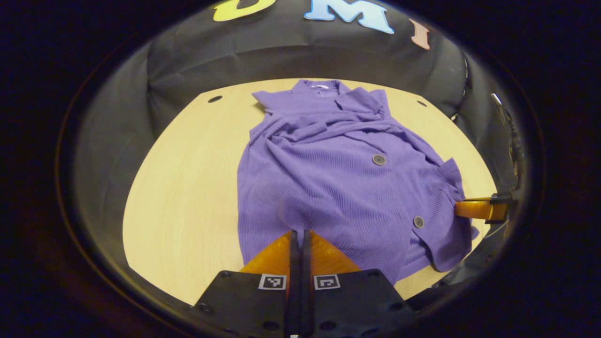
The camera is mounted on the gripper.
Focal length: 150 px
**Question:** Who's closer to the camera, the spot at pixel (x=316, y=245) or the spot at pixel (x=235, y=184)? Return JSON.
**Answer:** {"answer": "spot at pixel (x=316, y=245)"}

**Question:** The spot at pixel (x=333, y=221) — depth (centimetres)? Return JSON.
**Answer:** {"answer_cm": 16.1}

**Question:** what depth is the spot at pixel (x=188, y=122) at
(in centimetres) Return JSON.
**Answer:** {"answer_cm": 35.6}

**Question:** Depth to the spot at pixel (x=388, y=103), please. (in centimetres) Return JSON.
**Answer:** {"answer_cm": 42.8}

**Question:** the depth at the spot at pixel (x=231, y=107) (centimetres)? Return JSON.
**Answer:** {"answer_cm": 38.2}

